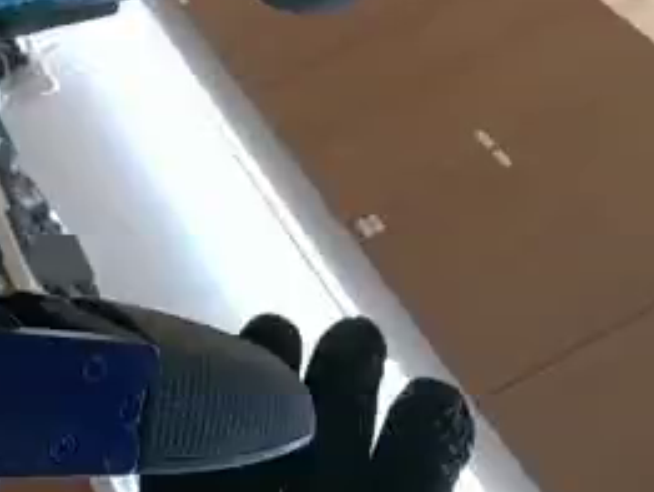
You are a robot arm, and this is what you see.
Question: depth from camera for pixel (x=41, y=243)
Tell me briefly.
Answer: By my estimate, pixel (x=41, y=243) is 229 cm from the camera.

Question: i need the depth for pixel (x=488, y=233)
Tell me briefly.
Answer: The scene depth at pixel (x=488, y=233) is 219 cm.

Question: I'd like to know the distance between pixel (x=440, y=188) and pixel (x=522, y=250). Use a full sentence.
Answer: In the real scene, pixel (x=440, y=188) and pixel (x=522, y=250) are separated by 25 cm, point to point.

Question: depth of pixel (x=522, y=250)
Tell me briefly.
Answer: The distance between the lens and pixel (x=522, y=250) is 215 cm.

